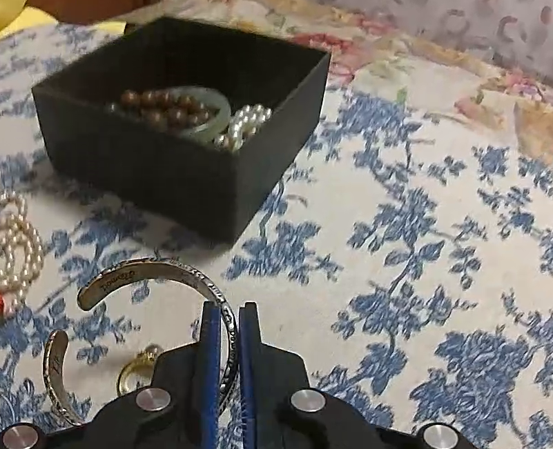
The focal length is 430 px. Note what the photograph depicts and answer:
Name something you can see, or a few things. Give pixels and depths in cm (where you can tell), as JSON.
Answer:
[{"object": "silver cuff bracelet", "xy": [137, 276]}, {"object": "black box", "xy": [189, 154], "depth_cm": 17.3}, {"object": "gold ring", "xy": [137, 371]}, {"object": "blue floral cloth", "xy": [438, 271], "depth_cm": 20.9}]

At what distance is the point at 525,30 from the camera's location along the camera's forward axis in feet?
5.250

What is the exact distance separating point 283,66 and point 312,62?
0.067 feet

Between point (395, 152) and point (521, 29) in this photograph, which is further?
point (521, 29)

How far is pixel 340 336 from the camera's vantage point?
0.584ft

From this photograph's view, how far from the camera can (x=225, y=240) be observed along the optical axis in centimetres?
20.3

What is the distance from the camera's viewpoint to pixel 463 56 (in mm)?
1201

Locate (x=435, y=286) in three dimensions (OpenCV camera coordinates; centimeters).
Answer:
(8.0, 3.1, 20.2)

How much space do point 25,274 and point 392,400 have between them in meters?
0.173

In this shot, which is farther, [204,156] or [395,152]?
[395,152]

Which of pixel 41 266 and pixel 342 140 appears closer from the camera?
pixel 41 266

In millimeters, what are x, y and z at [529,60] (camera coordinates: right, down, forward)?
(1242, -766, 1680)

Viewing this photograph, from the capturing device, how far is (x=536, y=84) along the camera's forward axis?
114.8 cm

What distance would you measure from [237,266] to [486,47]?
2061mm

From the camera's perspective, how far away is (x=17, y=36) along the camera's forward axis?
1.250 feet

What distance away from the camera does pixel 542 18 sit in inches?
60.19

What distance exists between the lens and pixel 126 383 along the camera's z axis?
0.496 ft

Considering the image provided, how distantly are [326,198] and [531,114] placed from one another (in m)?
1.058
